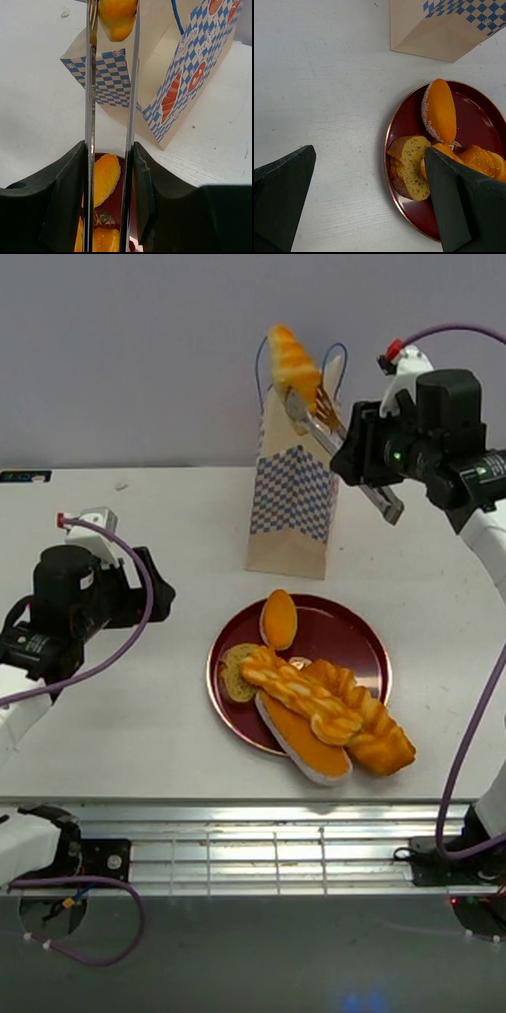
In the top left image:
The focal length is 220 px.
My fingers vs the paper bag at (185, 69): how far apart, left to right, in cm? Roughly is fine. About 9 centimetres to the right, I think.
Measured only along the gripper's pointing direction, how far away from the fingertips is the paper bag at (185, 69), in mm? 147 millimetres forward.
